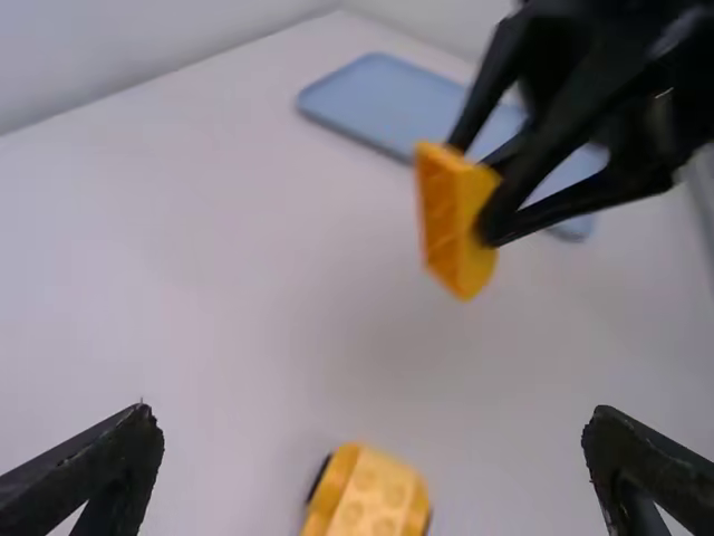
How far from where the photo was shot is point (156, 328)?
0.922 ft

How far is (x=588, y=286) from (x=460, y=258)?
32.4 cm

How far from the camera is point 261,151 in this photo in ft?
1.455

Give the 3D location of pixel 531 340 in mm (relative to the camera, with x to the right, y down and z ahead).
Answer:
(135, 56, 356)

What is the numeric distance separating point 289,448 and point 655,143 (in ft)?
0.752

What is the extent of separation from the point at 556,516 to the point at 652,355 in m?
0.195

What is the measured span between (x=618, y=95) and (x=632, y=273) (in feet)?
1.279

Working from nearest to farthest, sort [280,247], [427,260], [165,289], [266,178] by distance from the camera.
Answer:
[427,260], [165,289], [280,247], [266,178]

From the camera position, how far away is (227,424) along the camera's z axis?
0.251 m

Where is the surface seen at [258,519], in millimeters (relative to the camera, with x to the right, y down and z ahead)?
(-56, 127, 222)

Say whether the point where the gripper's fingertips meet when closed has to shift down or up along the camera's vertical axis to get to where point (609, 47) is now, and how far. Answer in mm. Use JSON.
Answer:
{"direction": "up", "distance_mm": 106}

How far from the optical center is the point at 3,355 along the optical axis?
24.7 cm

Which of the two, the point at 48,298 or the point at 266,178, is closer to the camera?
the point at 48,298

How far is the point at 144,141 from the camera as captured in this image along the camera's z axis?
410 mm

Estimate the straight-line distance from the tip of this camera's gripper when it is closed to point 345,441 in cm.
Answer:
18.0

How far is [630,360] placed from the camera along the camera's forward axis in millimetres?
369

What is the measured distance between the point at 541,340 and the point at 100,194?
0.379 metres

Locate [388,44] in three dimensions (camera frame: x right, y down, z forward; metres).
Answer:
(0.038, -0.397, 0.754)

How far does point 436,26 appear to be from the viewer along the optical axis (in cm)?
78.1

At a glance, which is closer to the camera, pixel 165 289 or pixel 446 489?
pixel 446 489

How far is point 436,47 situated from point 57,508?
0.882 metres

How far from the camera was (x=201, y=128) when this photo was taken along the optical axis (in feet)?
1.460

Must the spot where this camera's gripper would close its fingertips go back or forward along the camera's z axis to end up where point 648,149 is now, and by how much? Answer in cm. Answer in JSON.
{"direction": "forward", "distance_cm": 5.6}

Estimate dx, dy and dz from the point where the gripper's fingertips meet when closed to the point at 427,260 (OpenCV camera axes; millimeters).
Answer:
(23, -39, 76)

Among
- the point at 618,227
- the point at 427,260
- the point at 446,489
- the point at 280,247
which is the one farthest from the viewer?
the point at 618,227

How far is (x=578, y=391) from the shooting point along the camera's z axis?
1.090 ft

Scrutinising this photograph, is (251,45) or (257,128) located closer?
(257,128)
